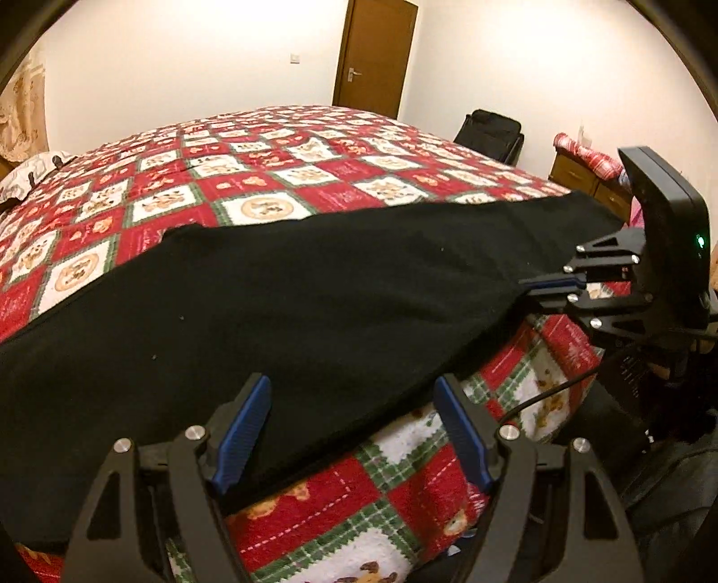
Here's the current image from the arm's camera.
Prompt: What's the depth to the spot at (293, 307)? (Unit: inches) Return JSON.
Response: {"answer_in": 5.7}

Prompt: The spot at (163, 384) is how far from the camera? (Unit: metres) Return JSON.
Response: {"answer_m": 0.101}

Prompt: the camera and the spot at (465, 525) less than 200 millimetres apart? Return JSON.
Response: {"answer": true}

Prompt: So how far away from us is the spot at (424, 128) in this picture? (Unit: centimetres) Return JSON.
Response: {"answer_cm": 247.4}

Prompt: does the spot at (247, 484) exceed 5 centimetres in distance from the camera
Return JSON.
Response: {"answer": true}

